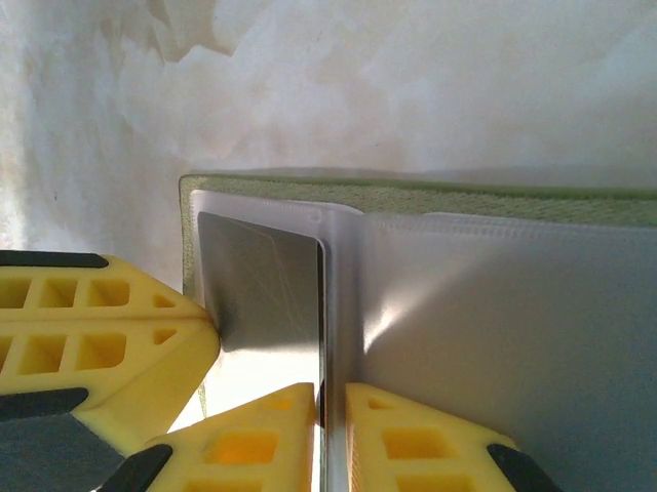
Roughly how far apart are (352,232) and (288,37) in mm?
48

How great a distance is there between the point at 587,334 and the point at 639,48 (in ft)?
0.139

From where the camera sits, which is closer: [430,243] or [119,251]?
[430,243]

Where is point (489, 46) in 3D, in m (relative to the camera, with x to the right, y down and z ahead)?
(0.027, -0.034, 0.066)

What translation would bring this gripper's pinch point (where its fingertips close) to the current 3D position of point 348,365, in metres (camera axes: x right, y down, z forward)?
(0.004, -0.008, 0.003)

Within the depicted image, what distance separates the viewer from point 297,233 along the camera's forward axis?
100 millimetres

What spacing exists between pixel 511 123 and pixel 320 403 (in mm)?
77

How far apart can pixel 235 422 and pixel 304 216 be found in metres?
0.048

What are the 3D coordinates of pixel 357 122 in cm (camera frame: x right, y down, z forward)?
(0.6, -2.7, 8.6)

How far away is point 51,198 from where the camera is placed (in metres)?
0.225

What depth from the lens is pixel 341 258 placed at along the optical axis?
0.092 m

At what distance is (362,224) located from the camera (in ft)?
0.288

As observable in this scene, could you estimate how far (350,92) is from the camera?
8.5 cm

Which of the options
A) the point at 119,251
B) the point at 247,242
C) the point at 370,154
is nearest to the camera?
the point at 370,154

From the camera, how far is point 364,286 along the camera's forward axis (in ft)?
0.296

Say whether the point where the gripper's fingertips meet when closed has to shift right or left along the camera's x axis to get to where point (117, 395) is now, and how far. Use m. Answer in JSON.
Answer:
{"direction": "left", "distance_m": 0.048}

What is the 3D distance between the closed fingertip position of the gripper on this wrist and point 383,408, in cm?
1.9

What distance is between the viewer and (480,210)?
0.072 m

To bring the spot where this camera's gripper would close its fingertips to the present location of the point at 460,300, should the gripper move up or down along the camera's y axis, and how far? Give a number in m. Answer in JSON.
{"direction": "up", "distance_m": 0.026}

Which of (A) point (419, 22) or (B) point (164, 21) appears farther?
(B) point (164, 21)

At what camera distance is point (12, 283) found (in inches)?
4.17

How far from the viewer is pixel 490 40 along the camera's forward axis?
0.216 feet

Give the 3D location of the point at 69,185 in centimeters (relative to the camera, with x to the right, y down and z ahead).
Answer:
(-13.1, -3.3, 20.3)

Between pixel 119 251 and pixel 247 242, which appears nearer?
pixel 247 242

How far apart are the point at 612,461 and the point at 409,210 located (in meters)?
0.054

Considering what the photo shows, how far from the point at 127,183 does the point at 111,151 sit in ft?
0.056

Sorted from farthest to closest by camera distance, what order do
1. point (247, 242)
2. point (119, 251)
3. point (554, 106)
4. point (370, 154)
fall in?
point (119, 251), point (247, 242), point (370, 154), point (554, 106)
